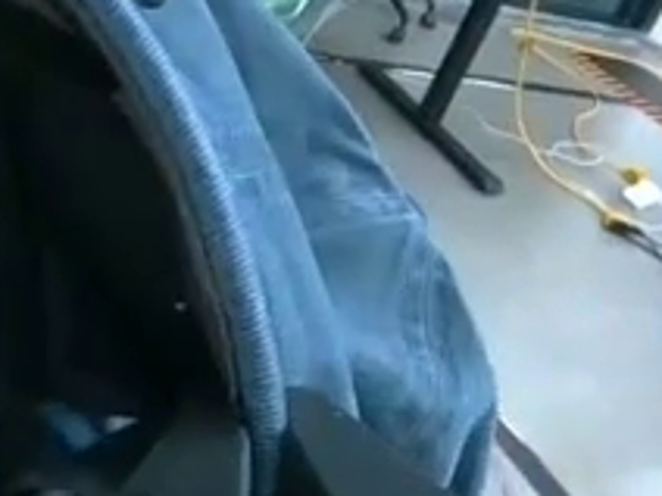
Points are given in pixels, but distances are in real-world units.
For the log: distance between the spot at (142, 269) and the spot at (460, 210)?
approximately 2.844 m
Please estimate how far the spot at (79, 138) lies from the spot at (160, 319).
approximately 0.025 m
How far off is the spot at (129, 92) from whoever took this picture?
approximately 0.100 m
Depth of the spot at (142, 269) from the viewer?
approximately 0.123 m
How far back from the lens is the spot at (160, 319)?
approximately 0.123 m
What is the direct line distance between the spot at (651, 173) and the spot at (129, 92)?
approximately 3.789 m
